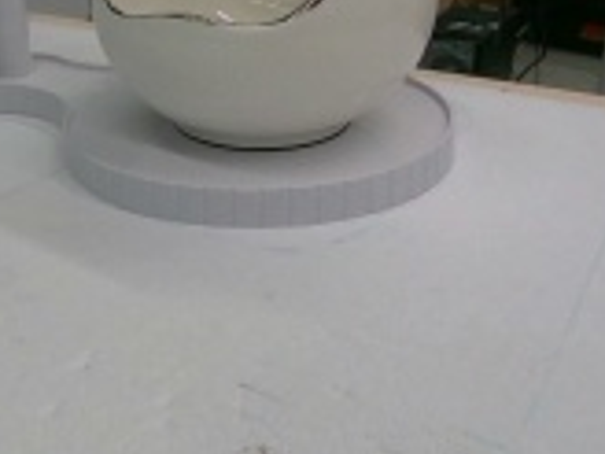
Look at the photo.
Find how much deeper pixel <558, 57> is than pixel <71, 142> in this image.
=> ~91.9 inches.
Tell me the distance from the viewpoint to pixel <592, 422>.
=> ~8.0 inches.
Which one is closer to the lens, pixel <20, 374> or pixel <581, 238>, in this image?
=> Pixel <20, 374>.
